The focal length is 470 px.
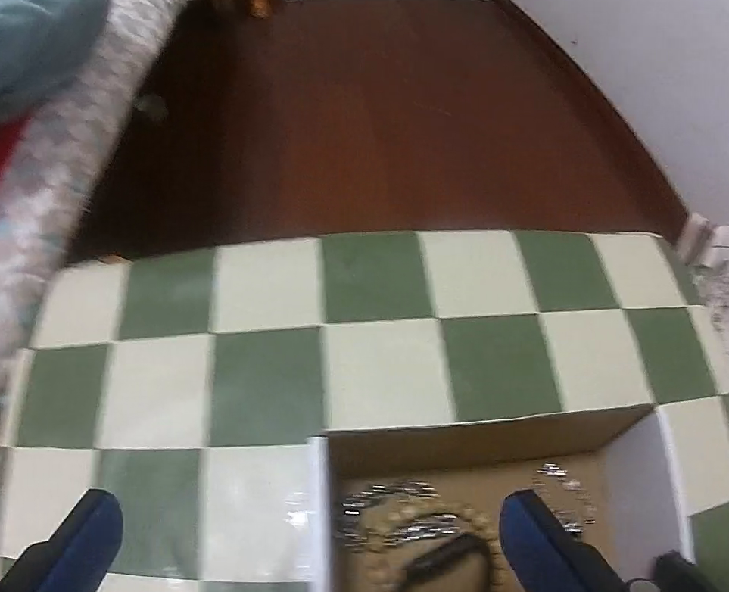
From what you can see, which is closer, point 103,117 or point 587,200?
point 103,117

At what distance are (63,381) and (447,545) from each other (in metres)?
0.276

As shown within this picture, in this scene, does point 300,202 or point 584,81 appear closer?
point 300,202

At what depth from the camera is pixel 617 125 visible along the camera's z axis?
1184mm

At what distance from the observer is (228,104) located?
1.253 m

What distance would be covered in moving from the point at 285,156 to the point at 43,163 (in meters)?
0.725

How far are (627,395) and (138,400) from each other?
33.3 cm

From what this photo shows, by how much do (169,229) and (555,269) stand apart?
860 millimetres

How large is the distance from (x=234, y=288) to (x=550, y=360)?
226mm

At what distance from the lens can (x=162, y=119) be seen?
122.0cm

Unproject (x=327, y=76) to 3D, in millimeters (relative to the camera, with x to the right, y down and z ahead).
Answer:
(-97, -694, 1340)

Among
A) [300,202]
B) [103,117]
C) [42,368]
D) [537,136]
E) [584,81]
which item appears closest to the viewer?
[42,368]

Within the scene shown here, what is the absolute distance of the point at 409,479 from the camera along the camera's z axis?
0.810ft

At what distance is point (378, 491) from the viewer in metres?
0.241

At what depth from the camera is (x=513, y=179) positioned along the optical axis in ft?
3.526

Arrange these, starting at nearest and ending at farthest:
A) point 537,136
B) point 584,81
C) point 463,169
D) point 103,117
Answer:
1. point 103,117
2. point 463,169
3. point 537,136
4. point 584,81

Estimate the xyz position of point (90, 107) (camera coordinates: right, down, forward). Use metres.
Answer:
(-0.353, -0.267, 0.507)

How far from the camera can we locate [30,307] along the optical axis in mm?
347

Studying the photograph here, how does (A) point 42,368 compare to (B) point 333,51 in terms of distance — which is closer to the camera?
(A) point 42,368

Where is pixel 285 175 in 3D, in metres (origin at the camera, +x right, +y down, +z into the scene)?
(-0.179, -0.288, 1.061)

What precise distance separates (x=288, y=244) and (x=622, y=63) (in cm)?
130.0

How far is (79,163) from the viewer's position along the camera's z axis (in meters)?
0.453

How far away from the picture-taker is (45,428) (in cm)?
25.5
